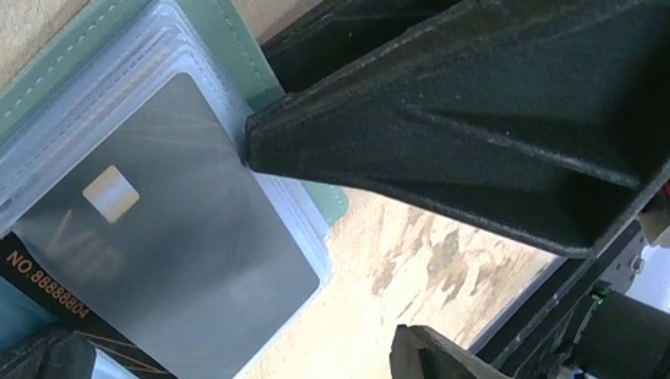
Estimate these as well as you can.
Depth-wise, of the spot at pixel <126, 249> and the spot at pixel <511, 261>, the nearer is the spot at pixel <126, 249>.
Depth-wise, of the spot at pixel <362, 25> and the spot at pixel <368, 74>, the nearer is the spot at pixel <368, 74>.
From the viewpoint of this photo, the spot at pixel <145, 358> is 14.0 centimeters away.
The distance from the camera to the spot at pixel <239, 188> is 14.5 centimeters.
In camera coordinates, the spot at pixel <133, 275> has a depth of 13.1 centimeters.
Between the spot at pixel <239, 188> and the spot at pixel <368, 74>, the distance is 4.1 centimeters.
